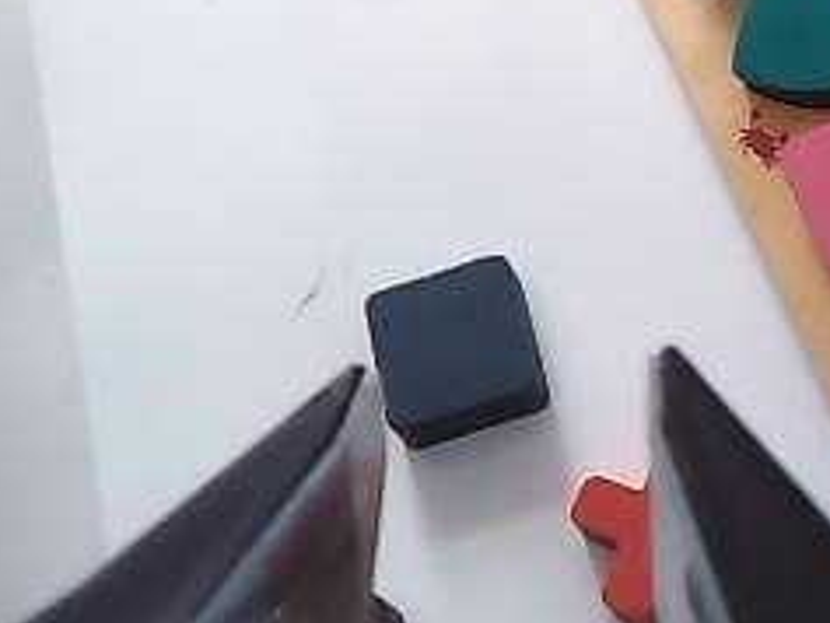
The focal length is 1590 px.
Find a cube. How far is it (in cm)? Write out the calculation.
Location: (453, 348)
Endpoints: (431, 276), (478, 430)
Size in the image = sqrt((478 - 431)^2 + (430 - 276)^2) = 161 px
Actual size: about 3.4 cm
Distance from the camera = focal length * actual size / size in the image = 1590 * 3.4 / 161 = 33.6 cm
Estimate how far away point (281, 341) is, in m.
0.35
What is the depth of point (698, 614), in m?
0.09
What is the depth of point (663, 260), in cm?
33.9
